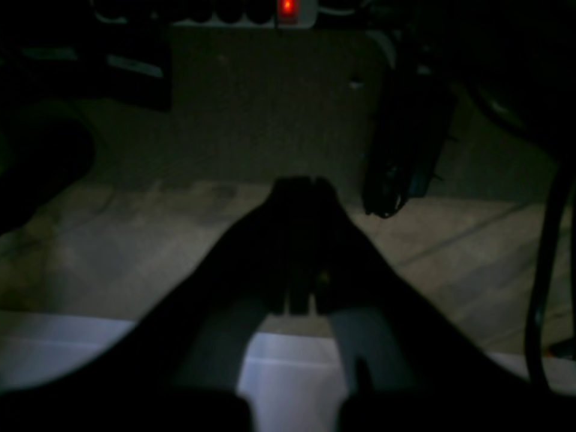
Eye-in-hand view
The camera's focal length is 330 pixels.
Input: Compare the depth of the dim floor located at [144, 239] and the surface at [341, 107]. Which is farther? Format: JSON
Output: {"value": "dim floor located at [144, 239]"}
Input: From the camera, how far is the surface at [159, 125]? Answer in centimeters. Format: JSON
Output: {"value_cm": 59.1}
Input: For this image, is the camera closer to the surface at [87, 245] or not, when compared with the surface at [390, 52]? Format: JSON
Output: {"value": false}
